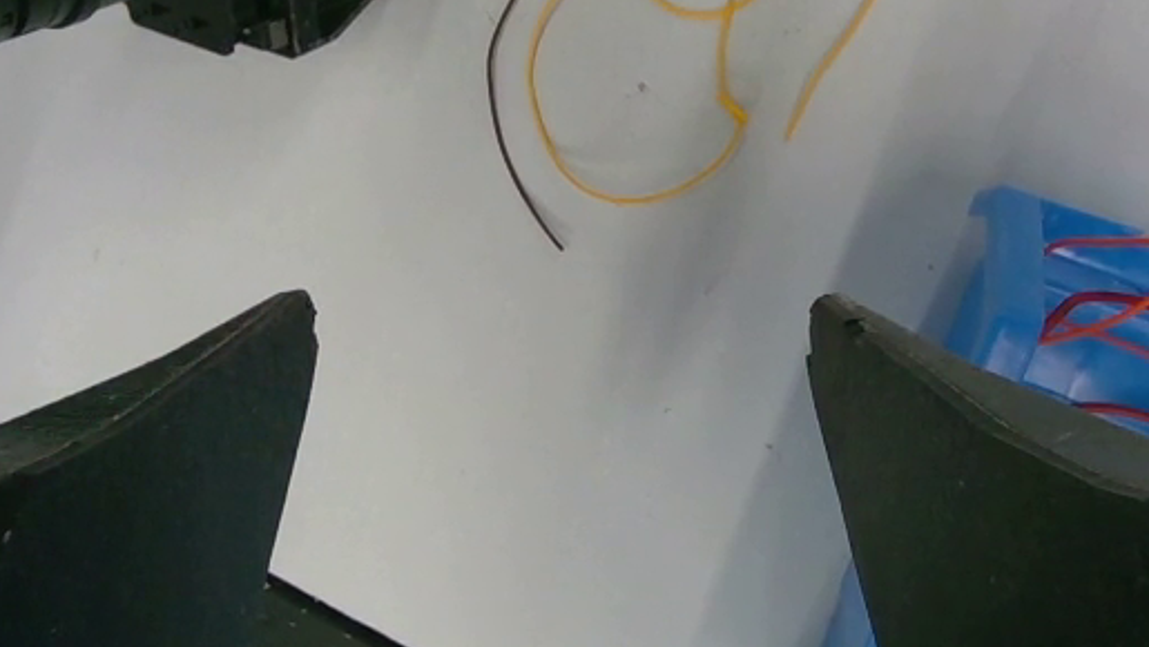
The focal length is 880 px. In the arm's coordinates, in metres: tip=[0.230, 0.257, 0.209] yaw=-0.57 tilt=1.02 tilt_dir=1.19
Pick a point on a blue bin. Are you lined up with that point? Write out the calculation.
Blue bin: at (1018, 284)
Spot straight below the gripper: (706, 306)
Error right in the picture ≈ 0.089 m
Error up in the picture ≈ 0.005 m
Picture right, in the arm's axes = (cos(yaw), sin(yaw)) = (cos(-0.57), sin(-0.57)) = (0.842, -0.540)
Picture up, in the arm's axes = (-sin(yaw), cos(yaw)) = (0.540, 0.842)
Move = error right × picture right + error up × picture up = 0.089 × (0.842, -0.540) + 0.005 × (0.540, 0.842) = (0.078, -0.044) m
New position = tip + move = (0.230, 0.257) + (0.078, -0.044) = (0.308, 0.213) m
Distance to move = √(0.078² + (-0.044)²) = 0.090 m
Lined up (within 0.02 m)? 0.090 ≥ 0.02, so no
